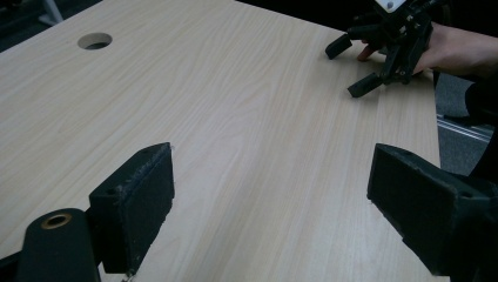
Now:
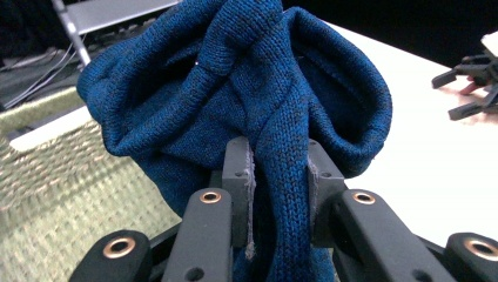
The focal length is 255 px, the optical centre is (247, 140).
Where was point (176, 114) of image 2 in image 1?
out of view
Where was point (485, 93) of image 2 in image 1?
[383, 56]
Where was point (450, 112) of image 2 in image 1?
[350, 89]
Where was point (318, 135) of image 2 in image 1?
out of view
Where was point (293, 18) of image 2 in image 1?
out of view
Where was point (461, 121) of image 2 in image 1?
[362, 98]
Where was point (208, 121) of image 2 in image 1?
out of view
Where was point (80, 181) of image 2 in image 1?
out of view
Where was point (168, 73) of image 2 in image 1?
out of view
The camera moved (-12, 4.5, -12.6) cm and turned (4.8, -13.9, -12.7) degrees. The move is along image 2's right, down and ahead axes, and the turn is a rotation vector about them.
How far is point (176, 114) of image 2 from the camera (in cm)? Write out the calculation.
Match in image 1: out of view, so can't triangulate
Depth ≈ 9.8 cm
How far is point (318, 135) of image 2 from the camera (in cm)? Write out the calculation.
Match in image 1: out of view, so can't triangulate
Depth ≈ 10.3 cm
